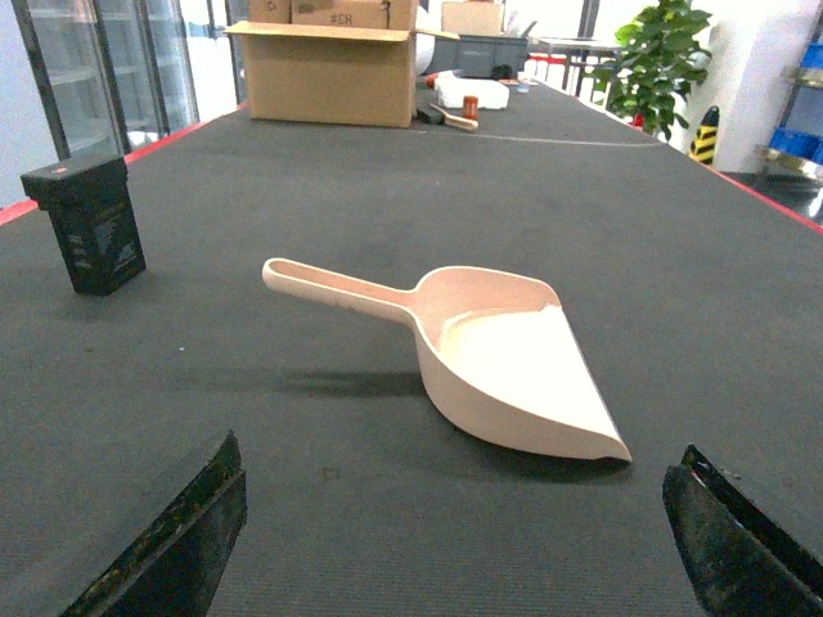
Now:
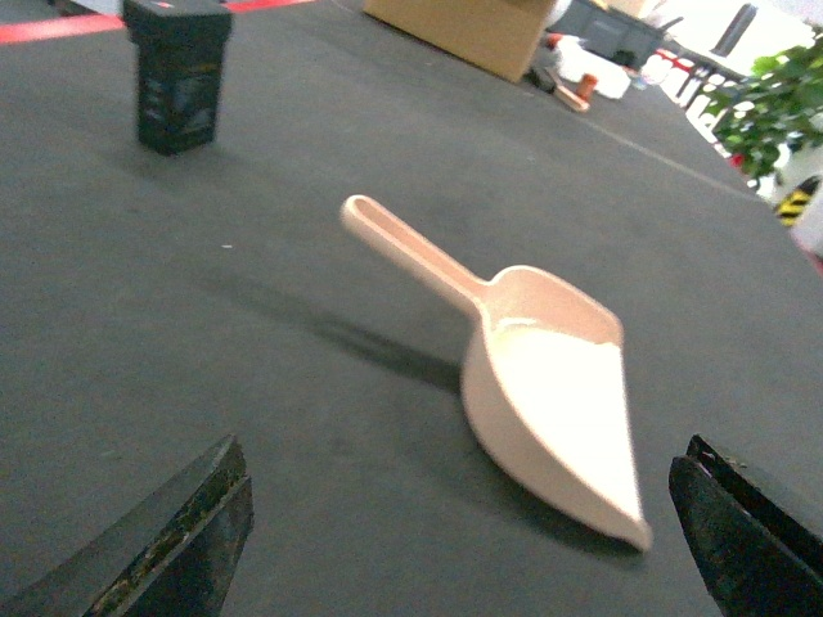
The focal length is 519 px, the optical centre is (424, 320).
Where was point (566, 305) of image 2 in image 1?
[498, 287]
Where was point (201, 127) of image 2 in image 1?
[129, 261]
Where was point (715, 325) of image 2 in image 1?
[646, 259]
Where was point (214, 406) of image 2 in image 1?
hidden
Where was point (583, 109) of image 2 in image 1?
[475, 127]
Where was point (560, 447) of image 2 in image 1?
[528, 405]
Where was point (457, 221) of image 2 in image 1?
[385, 257]
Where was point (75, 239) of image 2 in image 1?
[42, 391]
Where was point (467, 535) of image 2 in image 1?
[464, 504]
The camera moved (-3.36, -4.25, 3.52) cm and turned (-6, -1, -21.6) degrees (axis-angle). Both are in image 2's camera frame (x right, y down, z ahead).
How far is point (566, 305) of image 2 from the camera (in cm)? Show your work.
Same point in image 1: (498, 287)
Lens distortion: small
Corrected for the turn = (498, 287) rotated by (6, 1, 21.6) degrees = (525, 265)
Parallax in x = 525 - 566 = -41 px
Pixels from centre = 525 - 424 = 101 px
Depth = (focal length * move right - pixels from centre * move ahead) / parallax = (519 * (-3.36) - 101 * 3.52) / (-41) = (-1743.84 - 355.52) / (-41) = -2099.36 / (-41) = 51.2 cm
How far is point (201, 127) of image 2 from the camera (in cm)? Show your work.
Same point in image 1: (129, 261)
Lens distortion: small
Corrected for the turn = (129, 261) rotated by (6, 1, 21.6) degrees = (186, 101)
Parallax in y = 101 - 127 = -26 px
Pixels from centre = 101 - 320 = -219 px
Depth = (focal length * move down - pixels from centre * move ahead) / parallax = (519 * (-4.25) - (-219) * 3.52) / (-26) = (-2205.75 - (-770.88)) / (-26) = -1434.87 / (-26) = 55.2 cm
